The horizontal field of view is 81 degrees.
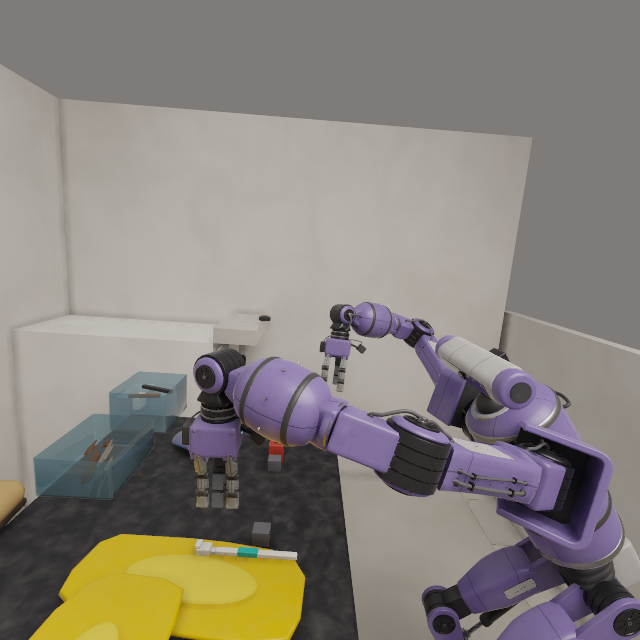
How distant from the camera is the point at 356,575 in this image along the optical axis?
5.833 ft

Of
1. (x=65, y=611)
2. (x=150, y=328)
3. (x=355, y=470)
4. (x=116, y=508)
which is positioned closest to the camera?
(x=65, y=611)

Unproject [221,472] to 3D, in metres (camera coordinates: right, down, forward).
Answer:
(-0.179, 0.278, 0.679)

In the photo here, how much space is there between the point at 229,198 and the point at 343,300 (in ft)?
3.039

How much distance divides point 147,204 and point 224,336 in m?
0.998

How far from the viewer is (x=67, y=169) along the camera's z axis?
7.188 ft

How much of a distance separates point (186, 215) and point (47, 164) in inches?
30.20

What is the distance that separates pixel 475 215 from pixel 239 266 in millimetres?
1480

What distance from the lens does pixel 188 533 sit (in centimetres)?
98.2

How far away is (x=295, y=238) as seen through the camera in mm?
2285

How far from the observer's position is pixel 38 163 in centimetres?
200.6

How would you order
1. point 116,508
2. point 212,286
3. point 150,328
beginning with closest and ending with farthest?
point 116,508, point 150,328, point 212,286

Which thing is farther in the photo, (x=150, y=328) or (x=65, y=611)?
(x=150, y=328)

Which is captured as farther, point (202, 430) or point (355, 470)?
point (355, 470)

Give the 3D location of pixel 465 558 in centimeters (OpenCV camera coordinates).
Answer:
(75.1, 123.1, 192.7)

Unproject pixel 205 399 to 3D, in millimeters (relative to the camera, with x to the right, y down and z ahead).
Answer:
(-191, 133, 624)

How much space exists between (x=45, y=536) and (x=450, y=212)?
232.8 cm

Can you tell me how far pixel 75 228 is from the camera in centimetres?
225.2

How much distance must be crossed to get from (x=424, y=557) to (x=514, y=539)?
0.577 metres

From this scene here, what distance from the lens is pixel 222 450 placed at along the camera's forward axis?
0.621 m

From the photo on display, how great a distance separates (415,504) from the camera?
2.321m

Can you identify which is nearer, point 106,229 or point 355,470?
point 106,229

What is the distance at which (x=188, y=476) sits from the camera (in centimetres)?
122.0
